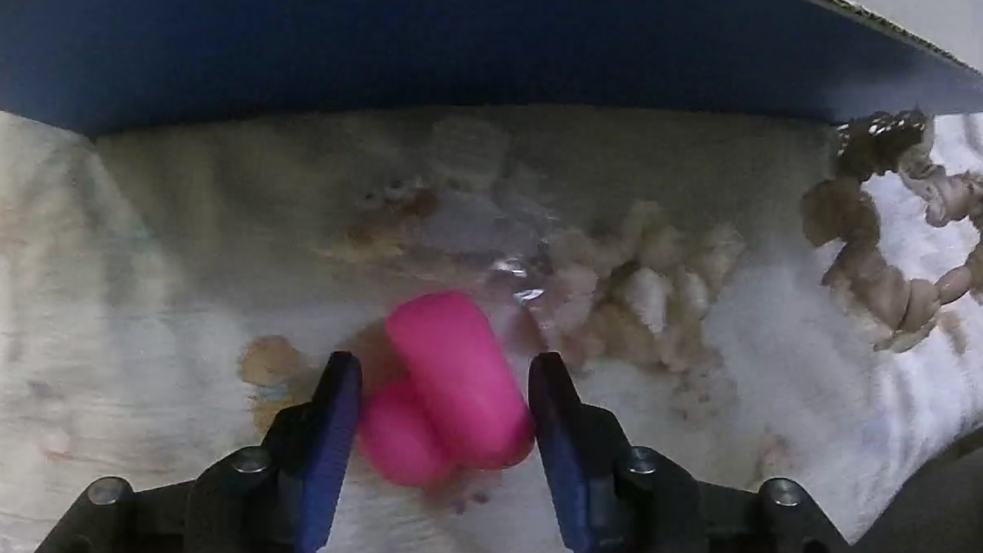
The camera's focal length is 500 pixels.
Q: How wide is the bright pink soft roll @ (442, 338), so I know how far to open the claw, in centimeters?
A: 2.0 cm
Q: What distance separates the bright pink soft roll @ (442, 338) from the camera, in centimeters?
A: 10.5 cm
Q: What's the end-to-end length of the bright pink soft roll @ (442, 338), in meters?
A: 0.043 m
